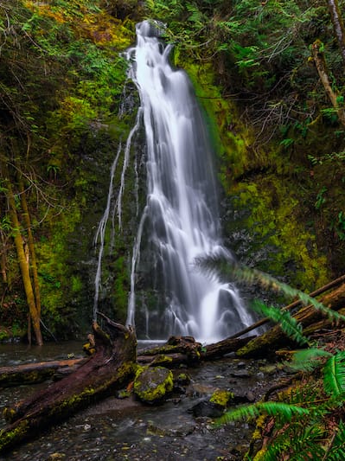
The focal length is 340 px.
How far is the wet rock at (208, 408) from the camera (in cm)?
352.1
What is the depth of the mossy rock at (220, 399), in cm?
366.2
